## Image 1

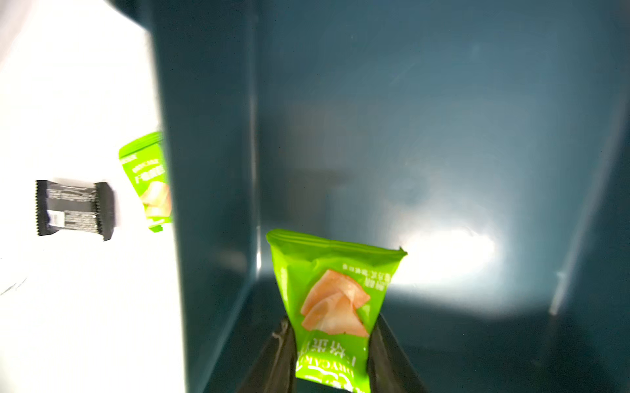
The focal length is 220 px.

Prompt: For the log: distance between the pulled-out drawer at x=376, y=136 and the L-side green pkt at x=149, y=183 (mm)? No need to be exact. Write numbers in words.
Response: Two hundred two millimetres.

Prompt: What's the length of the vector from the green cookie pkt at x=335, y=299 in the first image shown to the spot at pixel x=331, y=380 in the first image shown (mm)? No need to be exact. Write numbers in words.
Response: Thirty millimetres.

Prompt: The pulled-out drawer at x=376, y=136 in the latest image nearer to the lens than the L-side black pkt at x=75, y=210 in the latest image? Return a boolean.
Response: True

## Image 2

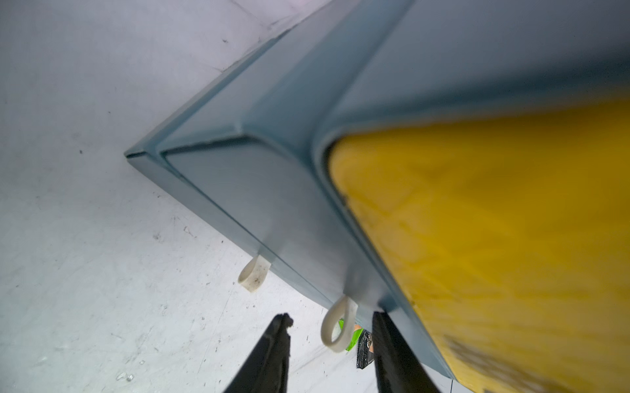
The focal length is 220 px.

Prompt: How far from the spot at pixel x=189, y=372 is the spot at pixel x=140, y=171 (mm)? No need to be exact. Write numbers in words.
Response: One hundred thirty-six millimetres.

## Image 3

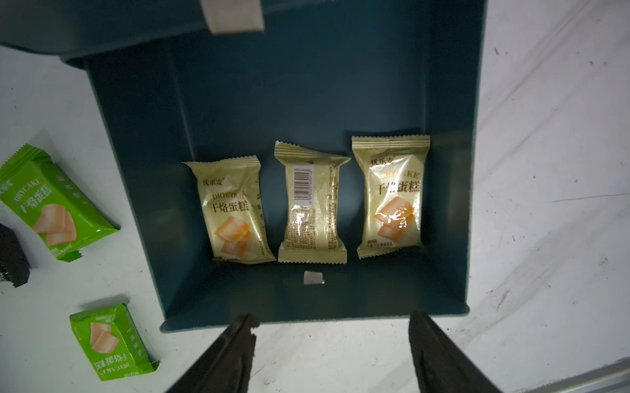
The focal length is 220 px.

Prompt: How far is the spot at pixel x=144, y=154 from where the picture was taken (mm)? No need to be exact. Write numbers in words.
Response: One hundred thirty-two millimetres.

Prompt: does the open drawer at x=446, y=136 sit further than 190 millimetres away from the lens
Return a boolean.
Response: False

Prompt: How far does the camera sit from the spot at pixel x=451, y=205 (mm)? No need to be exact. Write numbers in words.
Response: One hundred thirty-three millimetres.

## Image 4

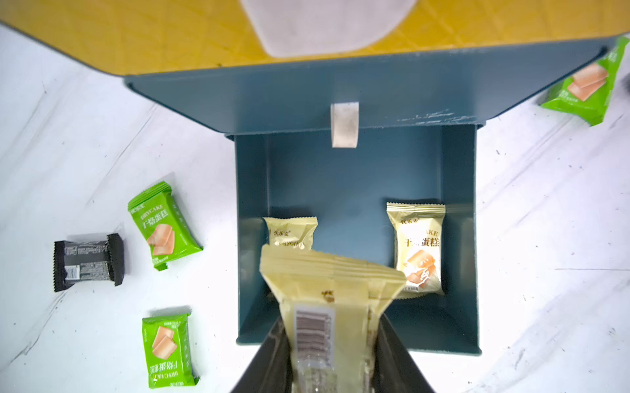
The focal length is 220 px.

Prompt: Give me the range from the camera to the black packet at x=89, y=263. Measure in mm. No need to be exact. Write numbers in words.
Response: Two hundred forty millimetres.

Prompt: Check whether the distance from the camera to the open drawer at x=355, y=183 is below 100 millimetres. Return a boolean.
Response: False

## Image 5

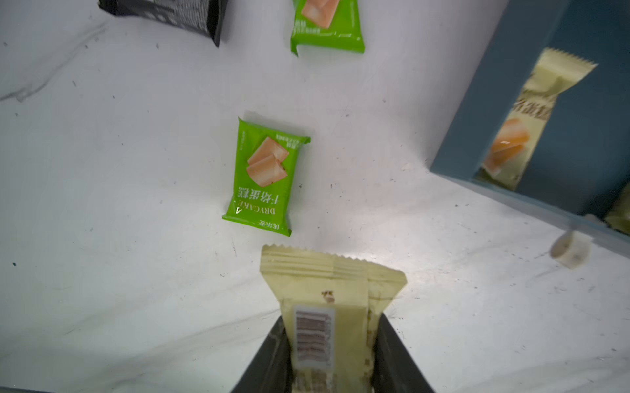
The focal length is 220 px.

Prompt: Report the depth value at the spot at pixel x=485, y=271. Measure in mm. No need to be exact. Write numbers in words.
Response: One hundred seventy-four millimetres.

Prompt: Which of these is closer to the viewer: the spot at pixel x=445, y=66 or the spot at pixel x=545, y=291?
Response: The spot at pixel x=445, y=66.

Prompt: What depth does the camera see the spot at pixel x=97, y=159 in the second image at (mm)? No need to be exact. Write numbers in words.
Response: One hundred sixteen millimetres.

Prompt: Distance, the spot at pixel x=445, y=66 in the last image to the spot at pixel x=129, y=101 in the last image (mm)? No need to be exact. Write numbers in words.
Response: Two hundred twenty-six millimetres.

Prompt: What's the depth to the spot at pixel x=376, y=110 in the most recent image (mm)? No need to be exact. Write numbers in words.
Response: One hundred fifty-six millimetres.

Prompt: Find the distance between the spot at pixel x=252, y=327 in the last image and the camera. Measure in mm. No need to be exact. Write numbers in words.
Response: One hundred ninety-three millimetres.

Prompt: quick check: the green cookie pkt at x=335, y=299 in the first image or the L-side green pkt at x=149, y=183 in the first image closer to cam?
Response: The green cookie pkt.

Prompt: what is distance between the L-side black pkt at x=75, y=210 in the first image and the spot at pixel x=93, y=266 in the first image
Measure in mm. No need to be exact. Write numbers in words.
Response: Sixty-seven millimetres.

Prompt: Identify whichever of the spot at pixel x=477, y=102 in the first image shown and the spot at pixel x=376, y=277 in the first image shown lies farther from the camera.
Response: The spot at pixel x=477, y=102 in the first image shown.

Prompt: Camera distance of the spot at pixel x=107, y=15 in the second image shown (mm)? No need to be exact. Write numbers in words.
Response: One hundred sixteen millimetres.

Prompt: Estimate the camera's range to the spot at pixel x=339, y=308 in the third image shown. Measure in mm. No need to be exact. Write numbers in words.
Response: One hundred thirty-four millimetres.

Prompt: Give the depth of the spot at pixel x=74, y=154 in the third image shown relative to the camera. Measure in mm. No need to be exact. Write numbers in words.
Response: One hundred seventy-four millimetres.

